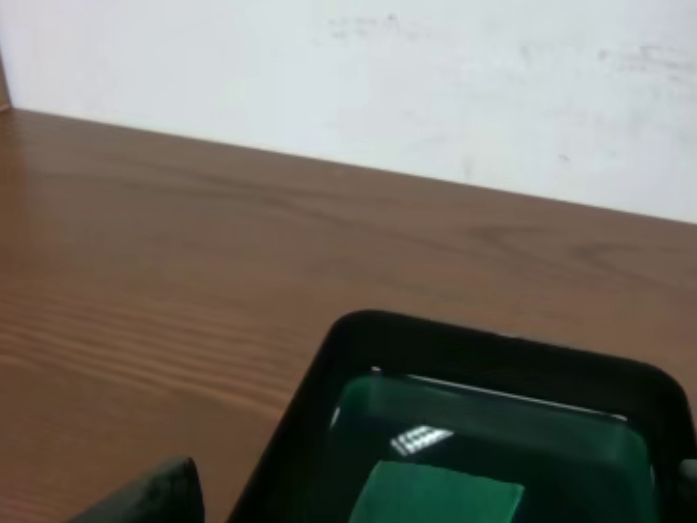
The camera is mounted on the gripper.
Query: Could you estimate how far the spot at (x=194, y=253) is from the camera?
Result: 18.9 inches
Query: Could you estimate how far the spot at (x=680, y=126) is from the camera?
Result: 20.3 inches
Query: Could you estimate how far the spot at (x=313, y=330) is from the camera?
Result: 15.9 inches
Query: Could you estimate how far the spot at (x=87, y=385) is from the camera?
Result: 14.1 inches
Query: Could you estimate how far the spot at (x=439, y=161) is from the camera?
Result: 23.4 inches
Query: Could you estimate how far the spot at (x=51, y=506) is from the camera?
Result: 11.5 inches
